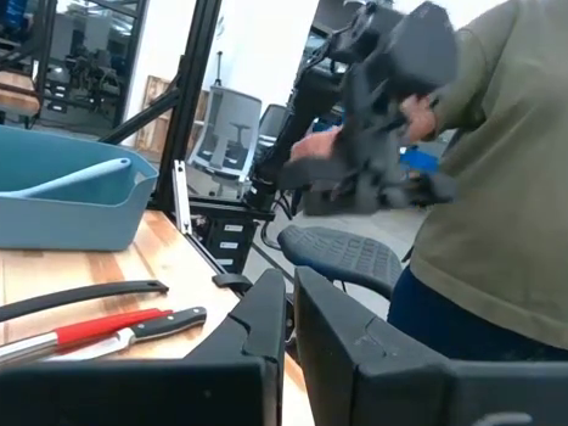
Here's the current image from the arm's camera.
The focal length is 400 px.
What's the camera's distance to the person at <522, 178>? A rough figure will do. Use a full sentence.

Along the camera's viewing axis, the person at <522, 178> is 50 cm out.

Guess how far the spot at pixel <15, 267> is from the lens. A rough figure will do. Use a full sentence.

The distance between the lens and the spot at pixel <15, 267> is 43 cm.

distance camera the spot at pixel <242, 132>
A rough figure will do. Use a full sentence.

The depth of the spot at pixel <242, 132> is 321 cm.

